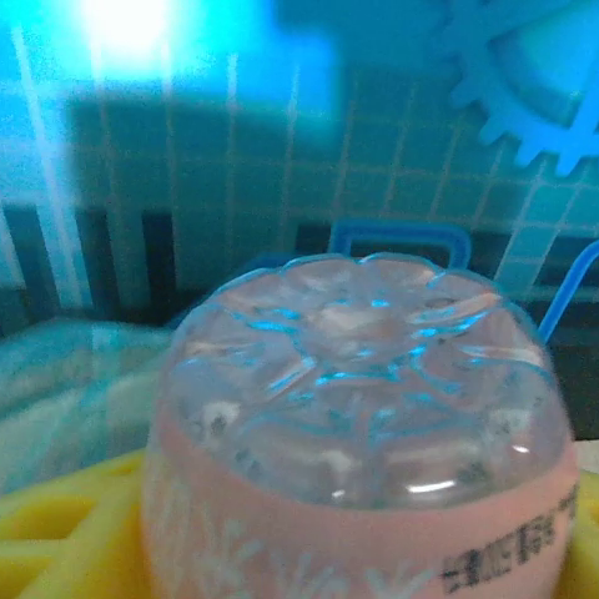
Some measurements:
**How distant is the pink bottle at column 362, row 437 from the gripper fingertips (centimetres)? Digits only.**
3.3

